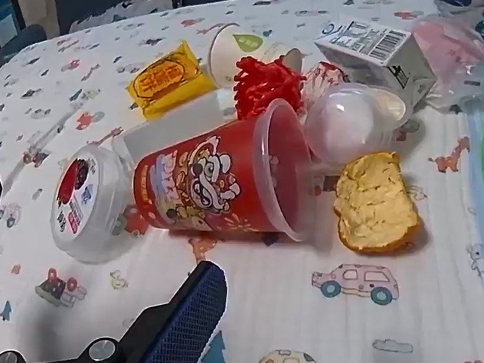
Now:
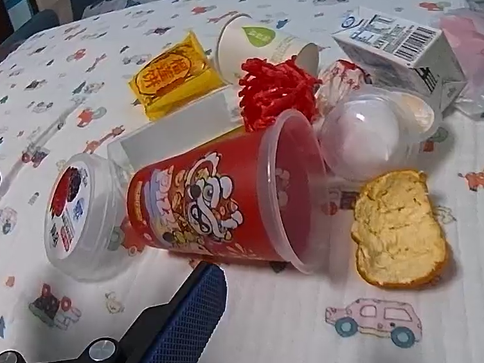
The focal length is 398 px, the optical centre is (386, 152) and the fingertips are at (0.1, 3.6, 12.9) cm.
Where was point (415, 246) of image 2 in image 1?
[391, 219]
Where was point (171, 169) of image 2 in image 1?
[175, 153]
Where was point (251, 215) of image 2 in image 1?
[248, 187]
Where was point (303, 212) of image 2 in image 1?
[291, 194]
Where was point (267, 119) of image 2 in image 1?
[259, 109]
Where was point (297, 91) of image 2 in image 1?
[284, 85]
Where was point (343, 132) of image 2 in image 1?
[326, 122]
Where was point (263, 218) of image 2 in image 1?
[258, 190]
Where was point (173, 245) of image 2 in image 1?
[176, 222]
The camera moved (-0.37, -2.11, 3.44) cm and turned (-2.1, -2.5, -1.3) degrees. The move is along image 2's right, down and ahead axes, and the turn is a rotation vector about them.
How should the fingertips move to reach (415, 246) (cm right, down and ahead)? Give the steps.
In image 1: (391, 219)
Lens distortion: small
Corrected for the turn = (391, 219) rotated by (2.1, 2.5, 1.3) degrees = (407, 204)
Parallax in y = 204 − 246 = -42 px
Pixels from centre = 204 − 152 = 52 px
Depth = (focal length × move down − pixels from centre × move ahead) / parallax = (398 × (-2.11) − 52 × 3.44) / (-42) = (-839.78 − 178.88) / (-42) = -1018.66 / (-42) = 24.3 cm
Right of the camera ≈ 1.8 cm
Down from the camera ≈ 5.9 cm
From the fingertips = (right, down, depth) − fingertips = (1.8, 5.9, 24.3) − (0.1, 3.6, 12.9) = (1.7, 2.3, 11.4) cm
Is that point where the fingertips would close? no
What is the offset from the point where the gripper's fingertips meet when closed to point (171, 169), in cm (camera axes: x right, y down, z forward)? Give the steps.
In image 1: (175, 153)
Lens distortion: too large to triangulate
Estimated depth ≈ 20.4 cm
Right of the camera ≈ -12.3 cm
Down from the camera ≈ 1.0 cm
From the fingertips = (right, down, depth) − fingertips = (-12.3, 1.0, 20.4) − (0.1, 3.6, 12.9) = (-12.4, -2.6, 7.5) cm
Is that point where the fingertips would close? no
